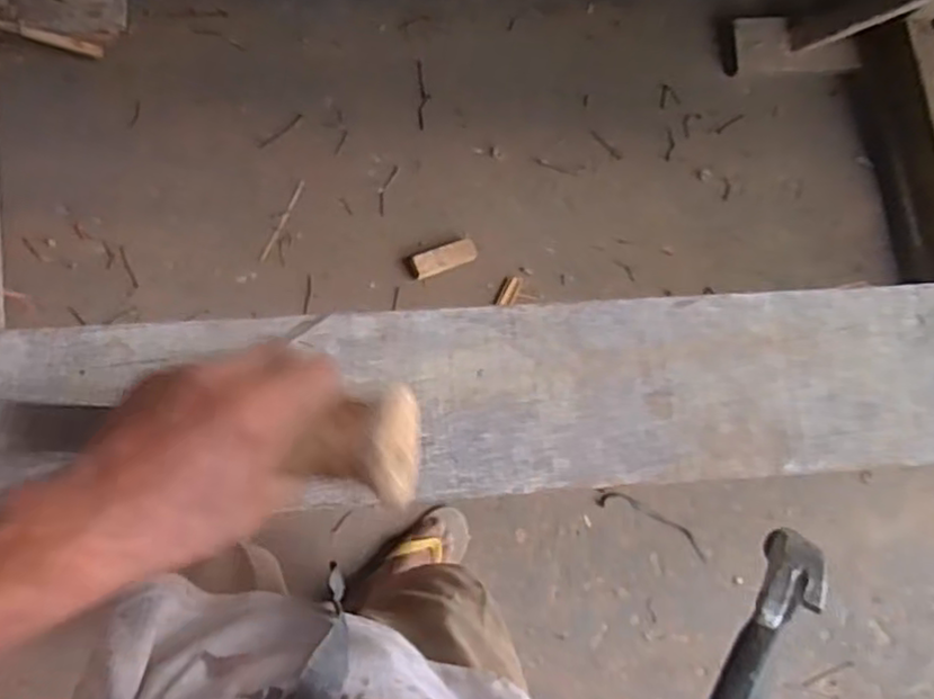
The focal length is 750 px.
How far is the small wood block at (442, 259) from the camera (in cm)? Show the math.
Opposite edges: (409, 271), (475, 246)
Actual size ≈ 12.3 cm
Size in pixels = √((475 - 409)² + (271 - 246)²) = 71 px
Distance = focal length · actual size / size in pixels = 750 · 12.3 / 71 = 129.9 cm
